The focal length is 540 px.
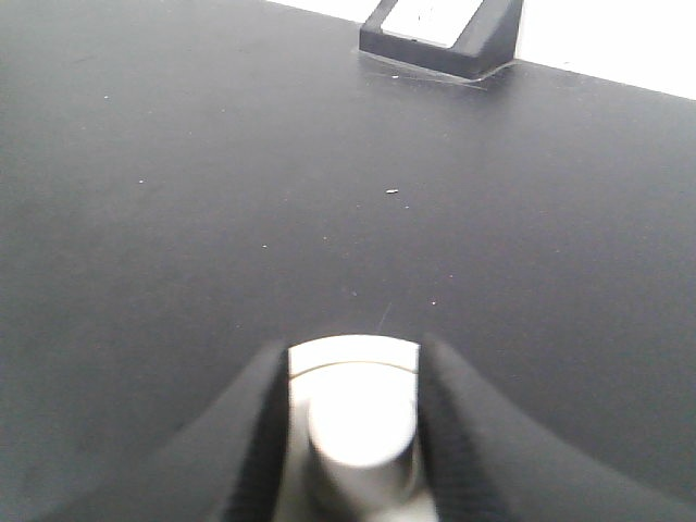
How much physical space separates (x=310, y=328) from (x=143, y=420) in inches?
3.30

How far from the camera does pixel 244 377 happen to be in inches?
3.92

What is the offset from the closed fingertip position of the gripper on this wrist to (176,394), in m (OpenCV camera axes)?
(-0.073, 0.036, 0.111)

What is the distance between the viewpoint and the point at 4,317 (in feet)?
0.879

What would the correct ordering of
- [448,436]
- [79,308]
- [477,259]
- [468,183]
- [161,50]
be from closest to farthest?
1. [448,436]
2. [79,308]
3. [477,259]
4. [468,183]
5. [161,50]

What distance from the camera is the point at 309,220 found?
1.127 ft

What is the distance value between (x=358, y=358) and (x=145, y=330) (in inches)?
6.78

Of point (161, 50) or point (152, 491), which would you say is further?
point (161, 50)

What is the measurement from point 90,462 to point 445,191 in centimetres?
26.5

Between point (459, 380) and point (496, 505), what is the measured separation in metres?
0.033

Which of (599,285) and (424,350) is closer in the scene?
(424,350)

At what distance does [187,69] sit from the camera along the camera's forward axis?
578 millimetres

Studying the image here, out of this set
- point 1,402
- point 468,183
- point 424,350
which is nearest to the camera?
point 424,350

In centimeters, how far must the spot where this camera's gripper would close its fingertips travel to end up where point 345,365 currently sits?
0.2

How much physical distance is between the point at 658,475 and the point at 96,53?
0.641m

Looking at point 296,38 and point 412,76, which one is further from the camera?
point 296,38

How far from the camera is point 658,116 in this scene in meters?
0.468

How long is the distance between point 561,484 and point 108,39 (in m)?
0.719

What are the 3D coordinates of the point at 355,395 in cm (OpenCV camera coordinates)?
(0.2, 3.1, 10.9)

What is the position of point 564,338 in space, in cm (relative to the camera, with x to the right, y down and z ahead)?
(10.5, 4.7, 26.2)

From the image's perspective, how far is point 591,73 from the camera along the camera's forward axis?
0.548m

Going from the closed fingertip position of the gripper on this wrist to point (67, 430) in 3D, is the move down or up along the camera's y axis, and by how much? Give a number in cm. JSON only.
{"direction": "down", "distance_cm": 4.6}

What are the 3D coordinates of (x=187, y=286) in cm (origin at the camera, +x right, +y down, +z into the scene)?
(-8.6, 2.5, 29.0)

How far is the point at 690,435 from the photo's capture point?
21.8 centimetres

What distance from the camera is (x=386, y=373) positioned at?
0.119 m

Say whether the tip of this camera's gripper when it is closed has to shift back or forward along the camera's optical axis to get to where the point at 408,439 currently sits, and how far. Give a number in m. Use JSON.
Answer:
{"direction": "back", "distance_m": 0.023}

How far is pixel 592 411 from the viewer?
0.228 m
